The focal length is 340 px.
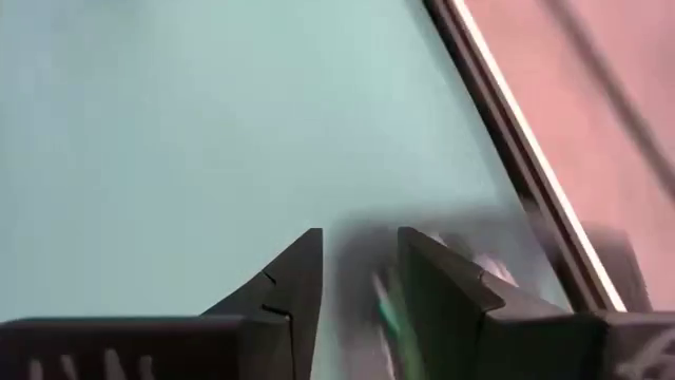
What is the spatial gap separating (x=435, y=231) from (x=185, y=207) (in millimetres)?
199

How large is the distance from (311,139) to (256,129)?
47 mm

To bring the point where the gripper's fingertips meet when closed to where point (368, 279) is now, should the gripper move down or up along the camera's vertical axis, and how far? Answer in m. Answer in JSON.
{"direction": "down", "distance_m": 0.050}

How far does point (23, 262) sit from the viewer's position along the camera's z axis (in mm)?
252

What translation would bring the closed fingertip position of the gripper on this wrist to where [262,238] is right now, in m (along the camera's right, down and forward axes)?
(-0.067, 0.019, 0.156)

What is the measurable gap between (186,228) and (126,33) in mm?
186

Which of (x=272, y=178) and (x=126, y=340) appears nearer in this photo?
(x=126, y=340)

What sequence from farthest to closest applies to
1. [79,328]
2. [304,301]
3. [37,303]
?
[37,303]
[304,301]
[79,328]

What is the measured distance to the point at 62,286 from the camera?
250 millimetres

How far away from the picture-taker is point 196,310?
0.251 metres

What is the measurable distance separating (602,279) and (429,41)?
0.244 m

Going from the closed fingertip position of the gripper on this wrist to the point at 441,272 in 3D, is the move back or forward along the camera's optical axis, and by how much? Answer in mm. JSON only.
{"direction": "back", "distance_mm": 36}

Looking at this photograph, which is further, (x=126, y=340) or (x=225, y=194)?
(x=225, y=194)

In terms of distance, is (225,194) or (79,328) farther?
(225,194)

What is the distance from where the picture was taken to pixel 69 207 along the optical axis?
26.3cm

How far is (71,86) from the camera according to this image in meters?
0.286

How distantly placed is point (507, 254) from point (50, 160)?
373mm

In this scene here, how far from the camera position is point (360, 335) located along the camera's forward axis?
0.252 m

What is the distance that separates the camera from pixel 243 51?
0.988ft

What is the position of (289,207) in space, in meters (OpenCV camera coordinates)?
(-0.036, 0.014, 0.272)

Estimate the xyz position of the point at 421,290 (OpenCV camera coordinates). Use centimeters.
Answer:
(2.2, 2.5, 8.5)

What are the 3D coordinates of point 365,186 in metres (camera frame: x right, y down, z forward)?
(0.025, -0.003, 0.279)

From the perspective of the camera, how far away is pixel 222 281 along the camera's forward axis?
0.842 ft

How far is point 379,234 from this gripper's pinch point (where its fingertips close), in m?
0.163

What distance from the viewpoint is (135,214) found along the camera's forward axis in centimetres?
26.4

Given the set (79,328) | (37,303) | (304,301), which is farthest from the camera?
(37,303)

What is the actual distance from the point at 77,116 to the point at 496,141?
35.4cm
